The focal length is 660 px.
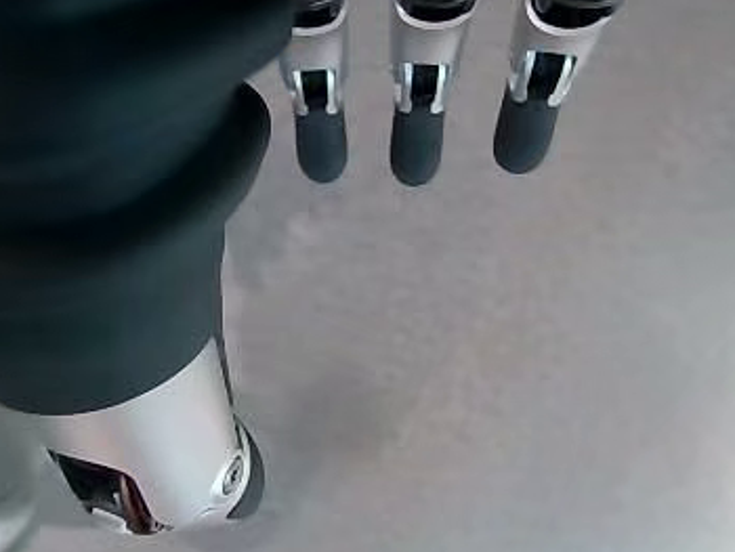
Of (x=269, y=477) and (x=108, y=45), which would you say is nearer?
(x=108, y=45)

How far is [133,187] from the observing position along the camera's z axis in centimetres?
7.2

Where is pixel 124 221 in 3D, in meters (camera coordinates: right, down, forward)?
(-0.027, -0.006, 0.074)

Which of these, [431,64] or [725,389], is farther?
[725,389]

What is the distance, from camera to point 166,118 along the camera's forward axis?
68 mm

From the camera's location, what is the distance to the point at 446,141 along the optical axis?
536 millimetres

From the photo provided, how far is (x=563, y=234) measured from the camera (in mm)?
559

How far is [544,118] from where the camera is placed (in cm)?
17.0

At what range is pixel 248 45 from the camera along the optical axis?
0.238ft

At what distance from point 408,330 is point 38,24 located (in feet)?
1.612

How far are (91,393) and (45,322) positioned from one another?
2.2 centimetres

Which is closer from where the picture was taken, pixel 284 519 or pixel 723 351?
pixel 284 519

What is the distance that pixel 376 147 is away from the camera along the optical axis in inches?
20.68

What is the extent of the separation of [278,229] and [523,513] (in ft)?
1.048

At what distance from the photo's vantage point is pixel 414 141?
19.3 centimetres

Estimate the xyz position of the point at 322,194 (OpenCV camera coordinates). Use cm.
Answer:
(-3.6, -6.4, 52.0)

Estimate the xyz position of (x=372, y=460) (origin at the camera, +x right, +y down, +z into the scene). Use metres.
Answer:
(0.004, 0.153, 0.540)

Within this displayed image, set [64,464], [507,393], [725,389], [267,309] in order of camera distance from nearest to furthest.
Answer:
[64,464] < [267,309] < [507,393] < [725,389]

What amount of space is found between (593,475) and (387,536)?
0.614 feet

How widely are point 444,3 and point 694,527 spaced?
0.597 meters

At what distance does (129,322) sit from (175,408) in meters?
0.034

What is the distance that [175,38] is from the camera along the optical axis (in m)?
0.065

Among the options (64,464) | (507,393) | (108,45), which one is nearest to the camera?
(108,45)
